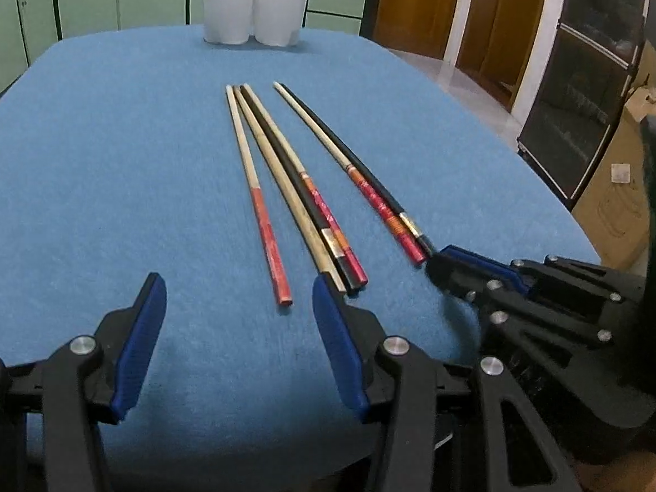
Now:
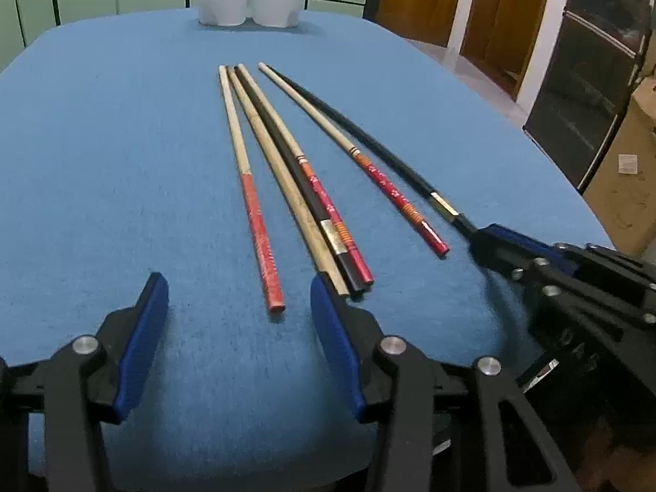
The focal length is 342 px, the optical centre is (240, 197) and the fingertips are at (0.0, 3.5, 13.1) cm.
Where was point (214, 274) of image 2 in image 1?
[230, 274]
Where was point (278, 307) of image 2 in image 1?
[286, 302]
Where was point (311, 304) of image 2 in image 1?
[313, 303]
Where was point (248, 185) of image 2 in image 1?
[257, 197]
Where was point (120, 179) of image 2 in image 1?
[139, 189]
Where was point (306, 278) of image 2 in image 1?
[309, 278]
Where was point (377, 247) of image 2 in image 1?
[371, 252]
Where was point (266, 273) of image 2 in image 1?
[275, 274]
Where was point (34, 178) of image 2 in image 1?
[55, 187]
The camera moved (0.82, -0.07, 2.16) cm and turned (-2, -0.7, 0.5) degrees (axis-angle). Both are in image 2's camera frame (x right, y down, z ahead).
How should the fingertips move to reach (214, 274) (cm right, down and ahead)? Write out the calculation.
In image 1: (230, 274)
Lens distortion: small
Without the rotation = (230, 274) rotated by (2, 0.7, -0.5) degrees = (235, 262)
Parallax in x = 235 − 214 = 21 px
Pixels from centre = 235 − 240 = -5 px
Depth = (focal length × move right − pixels from centre × move ahead) ÷ parallax = (342 × 0.82 − (-5) × 2.16) ÷ 21 = (280.44 − (-10.8)) ÷ 21 = 291.24 ÷ 21 = 13.9 cm
Right of the camera = (x − centre x) × depth ÷ focal length = (214 − 240) × 13.9 ÷ 342 = -1.1 cm
Down from the camera = (y − centre y) × depth ÷ focal length = (274 − 197) × 13.9 ÷ 342 = 3.1 cm
From the fingertips = (right, down, depth) − fingertips = (-1.1, 3.1, 13.9) − (0.0, 3.5, 13.1) = (-1.1, -0.4, 0.8) cm
If I closed now, would that point be between the fingertips? maybe
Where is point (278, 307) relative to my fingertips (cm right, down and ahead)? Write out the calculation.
In image 1: (286, 302)
Lens distortion: small
Without the rotation = (286, 302) rotated by (2, 0.7, -0.5) degrees = (291, 289)
Parallax in y = 289 − 307 = -18 px
Pixels from centre = 289 − 197 = 92 px
Depth = (focal length × move down − pixels from centre × move ahead) ÷ parallax = (342 × (-0.07) − 92 × 2.16) ÷ (-18) = (-23.94 − 198.72) ÷ (-18) = -222.66 ÷ (-18) = 12.4 cm
Right of the camera ≈ 1.4 cm
Down from the camera ≈ 4.2 cm
From the fingertips = (right, down, depth) − fingertips = (1.4, 4.2, 12.4) − (0.0, 3.5, 13.1) = (1.4, 0.7, -0.7) cm
If I closed now, would that point be between the fingertips? yes
